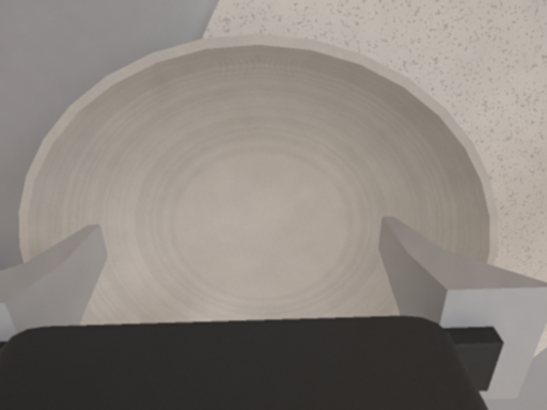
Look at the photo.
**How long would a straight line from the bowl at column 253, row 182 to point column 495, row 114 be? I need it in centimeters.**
About 10.8 centimeters

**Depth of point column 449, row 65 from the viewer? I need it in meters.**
About 0.169 meters

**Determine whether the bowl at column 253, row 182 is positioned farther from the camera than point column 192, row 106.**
Yes

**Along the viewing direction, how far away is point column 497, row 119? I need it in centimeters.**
About 18.0 centimeters

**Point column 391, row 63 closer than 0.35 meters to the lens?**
Yes

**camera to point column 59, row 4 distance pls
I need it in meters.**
About 0.160 meters

